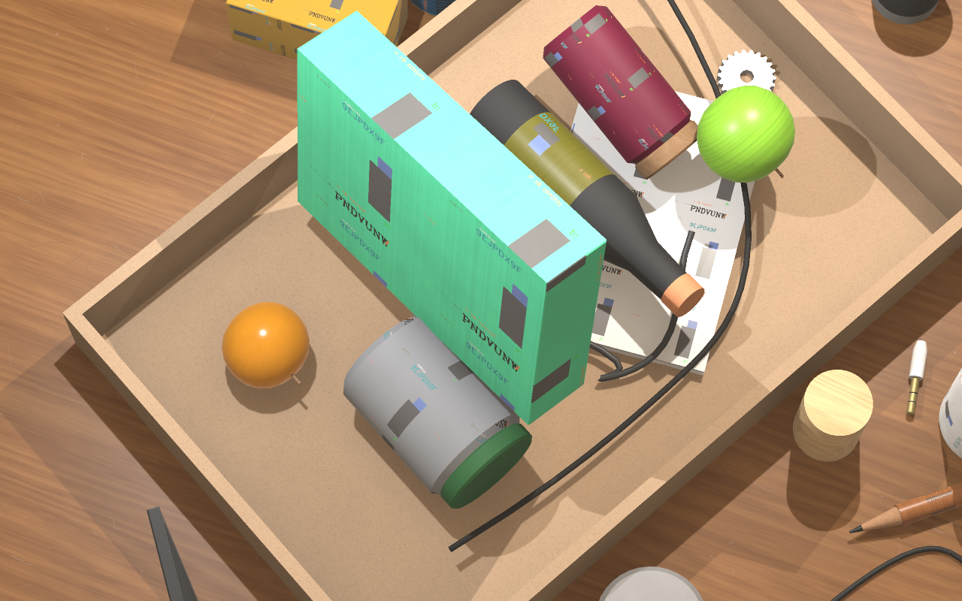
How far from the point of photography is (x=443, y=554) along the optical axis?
6.946 feet

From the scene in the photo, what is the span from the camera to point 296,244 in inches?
86.46

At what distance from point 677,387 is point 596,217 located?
0.151 metres

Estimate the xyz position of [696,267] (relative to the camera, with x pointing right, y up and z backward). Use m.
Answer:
(0.170, 0.026, -2.182)

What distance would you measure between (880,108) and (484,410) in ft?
1.318

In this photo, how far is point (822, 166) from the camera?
7.286 ft

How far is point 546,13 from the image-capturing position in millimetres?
2262

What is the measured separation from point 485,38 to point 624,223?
22.6 cm

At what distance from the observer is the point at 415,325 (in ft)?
6.855

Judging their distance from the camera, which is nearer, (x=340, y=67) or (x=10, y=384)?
(x=340, y=67)

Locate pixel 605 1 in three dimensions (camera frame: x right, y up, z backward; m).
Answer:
(0.102, 0.245, -2.265)

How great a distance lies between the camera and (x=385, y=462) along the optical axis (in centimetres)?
214.0

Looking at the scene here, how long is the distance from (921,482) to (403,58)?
20.74 inches

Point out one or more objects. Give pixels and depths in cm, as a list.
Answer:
- jar (621, 91): 214.6 cm
- cylinder (832, 415): 208.1 cm

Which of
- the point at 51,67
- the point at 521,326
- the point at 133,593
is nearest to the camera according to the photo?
the point at 521,326

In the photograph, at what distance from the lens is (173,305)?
2179mm

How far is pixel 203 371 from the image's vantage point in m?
2.162

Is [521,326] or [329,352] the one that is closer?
[521,326]
